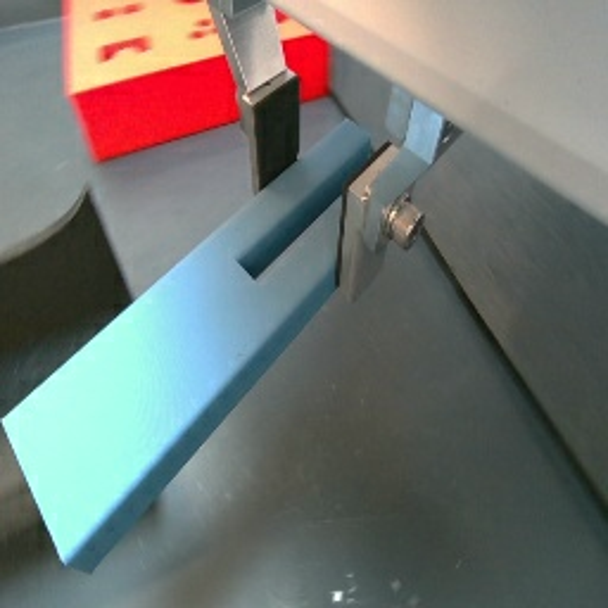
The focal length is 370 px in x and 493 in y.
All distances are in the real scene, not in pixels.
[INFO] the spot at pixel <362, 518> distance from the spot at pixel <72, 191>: 0.30 m
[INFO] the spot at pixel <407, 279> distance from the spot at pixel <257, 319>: 0.16 m
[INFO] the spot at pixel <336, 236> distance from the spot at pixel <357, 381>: 0.10 m
